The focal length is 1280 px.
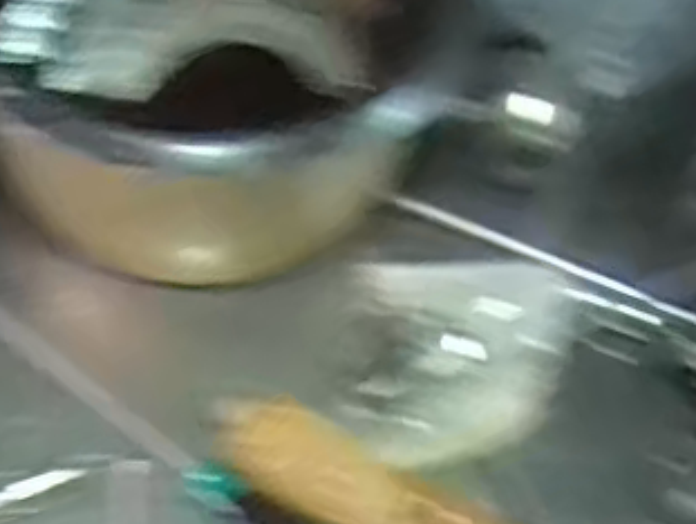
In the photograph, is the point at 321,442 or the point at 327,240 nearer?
the point at 321,442

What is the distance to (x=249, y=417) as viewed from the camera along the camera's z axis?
0.644 m

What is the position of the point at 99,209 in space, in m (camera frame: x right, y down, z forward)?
(-0.147, -0.031, 0.751)

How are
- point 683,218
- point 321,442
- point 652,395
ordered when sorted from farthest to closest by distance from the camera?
point 683,218, point 652,395, point 321,442

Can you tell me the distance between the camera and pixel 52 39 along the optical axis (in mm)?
753

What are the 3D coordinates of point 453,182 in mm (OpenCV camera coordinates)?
(65, -49, 816)

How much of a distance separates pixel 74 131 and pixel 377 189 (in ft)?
0.672

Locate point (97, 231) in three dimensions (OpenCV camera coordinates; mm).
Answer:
(-149, -18, 754)

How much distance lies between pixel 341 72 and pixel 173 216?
0.128 metres

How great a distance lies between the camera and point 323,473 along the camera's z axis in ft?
2.044

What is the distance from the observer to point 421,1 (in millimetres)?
766

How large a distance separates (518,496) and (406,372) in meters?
0.088

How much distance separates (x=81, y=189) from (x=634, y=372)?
0.333 m

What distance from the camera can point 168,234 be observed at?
0.756 m

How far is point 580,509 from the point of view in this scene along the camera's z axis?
659 mm

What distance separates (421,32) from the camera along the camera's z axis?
0.768m

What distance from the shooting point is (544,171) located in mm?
816

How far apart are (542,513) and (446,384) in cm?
8.6

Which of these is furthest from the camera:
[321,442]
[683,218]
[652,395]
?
[683,218]

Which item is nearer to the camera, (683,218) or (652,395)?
(652,395)

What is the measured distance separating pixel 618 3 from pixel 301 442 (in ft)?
1.517

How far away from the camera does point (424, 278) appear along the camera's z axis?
2.432 feet
